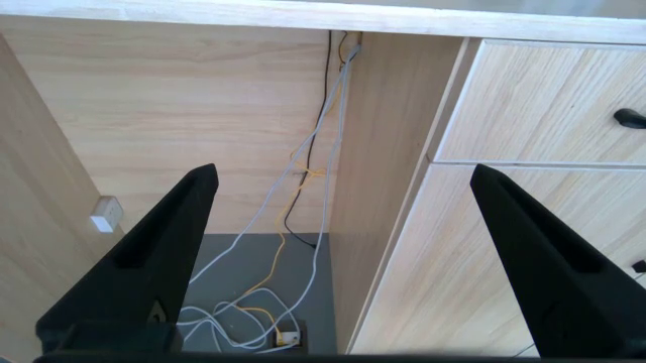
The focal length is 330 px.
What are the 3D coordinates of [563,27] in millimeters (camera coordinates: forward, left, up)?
(251, -173, 119)

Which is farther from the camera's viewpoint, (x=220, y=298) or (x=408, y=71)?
(x=220, y=298)

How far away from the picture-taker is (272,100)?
2.740ft

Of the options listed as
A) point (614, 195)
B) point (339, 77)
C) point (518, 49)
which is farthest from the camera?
point (339, 77)

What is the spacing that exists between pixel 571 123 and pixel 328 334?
86.9 centimetres

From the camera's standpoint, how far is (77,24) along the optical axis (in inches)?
27.91

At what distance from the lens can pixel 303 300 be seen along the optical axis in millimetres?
1061

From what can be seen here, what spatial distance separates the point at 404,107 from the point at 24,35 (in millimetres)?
804

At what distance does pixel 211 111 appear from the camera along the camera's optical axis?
33.61 inches

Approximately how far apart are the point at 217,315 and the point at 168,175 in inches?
17.11

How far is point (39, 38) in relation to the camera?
2.366 ft

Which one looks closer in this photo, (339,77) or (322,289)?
(339,77)

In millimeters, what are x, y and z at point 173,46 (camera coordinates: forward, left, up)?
(740, 323, 310)

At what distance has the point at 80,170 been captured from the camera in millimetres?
943

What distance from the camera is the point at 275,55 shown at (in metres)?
0.759

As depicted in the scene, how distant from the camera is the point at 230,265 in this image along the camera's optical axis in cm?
112.0

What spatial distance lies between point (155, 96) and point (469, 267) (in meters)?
0.767

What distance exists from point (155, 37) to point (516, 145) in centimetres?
72.2

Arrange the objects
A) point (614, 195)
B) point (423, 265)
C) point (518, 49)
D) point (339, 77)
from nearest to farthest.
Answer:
point (518, 49), point (614, 195), point (423, 265), point (339, 77)

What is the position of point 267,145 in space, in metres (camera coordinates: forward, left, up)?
(0.935, 0.151, 0.122)

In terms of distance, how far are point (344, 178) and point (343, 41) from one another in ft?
1.031

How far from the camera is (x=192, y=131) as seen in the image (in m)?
0.896
